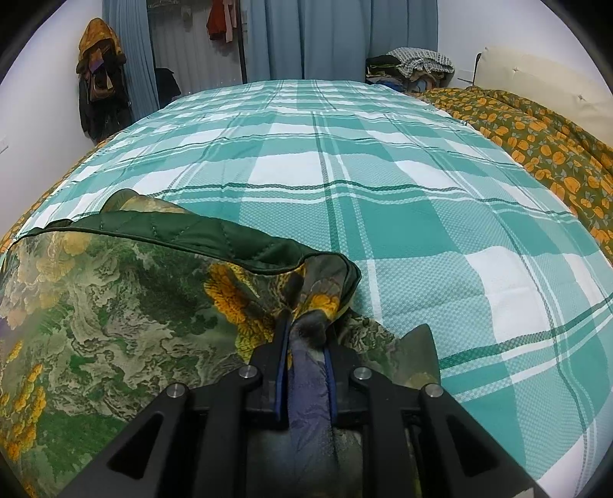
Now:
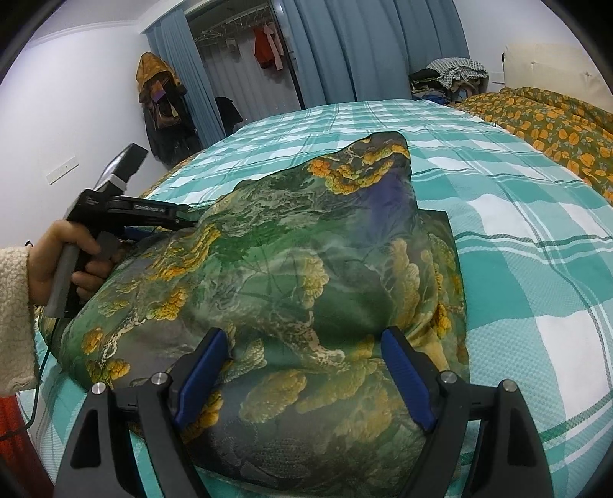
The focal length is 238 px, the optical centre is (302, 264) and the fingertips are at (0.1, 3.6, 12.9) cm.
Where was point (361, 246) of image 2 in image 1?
out of view
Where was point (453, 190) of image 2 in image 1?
[446, 235]
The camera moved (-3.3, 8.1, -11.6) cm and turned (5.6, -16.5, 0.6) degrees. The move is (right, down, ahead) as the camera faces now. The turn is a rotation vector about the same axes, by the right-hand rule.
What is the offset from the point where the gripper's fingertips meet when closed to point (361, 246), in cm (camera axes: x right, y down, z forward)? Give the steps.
Same point in image 1: out of view, so can't triangulate
Depth by eye ≈ 12.6 cm
Right of the camera = (x - centre x) × depth / focal length = (361 - 302) × 12.6 / 238 = 3.1 cm
Down from the camera = (y - centre y) × depth / focal length = (246 - 264) × 12.6 / 238 = -1.0 cm
Offset = (right, down, depth) - fingertips = (3.1, -1.0, 12.6) - (0.1, 3.6, 12.9) = (3.0, -4.6, -0.3) cm
Would the fingertips close on that exact spot? no
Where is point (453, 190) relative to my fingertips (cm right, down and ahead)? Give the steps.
Same point in image 1: (446, 235)
Lens distortion: too large to triangulate
Depth by eye ≈ 24.9 cm
Right of the camera ≈ 19.3 cm
Down from the camera ≈ -9.4 cm
Offset = (right, down, depth) - fingertips = (19.3, -9.4, 24.9) - (0.1, 3.6, 12.9) = (19.2, -13.0, 12.0) cm
Would the fingertips close on that exact spot? no
